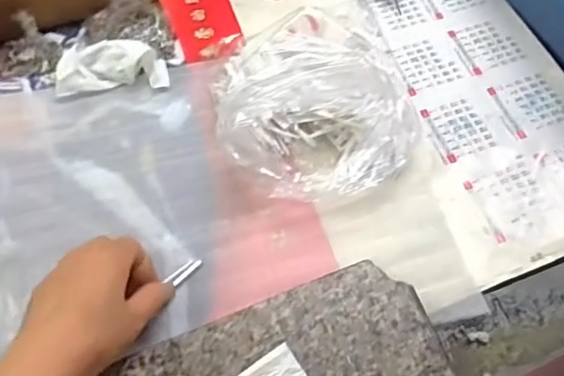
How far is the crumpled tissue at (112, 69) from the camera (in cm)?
50.2
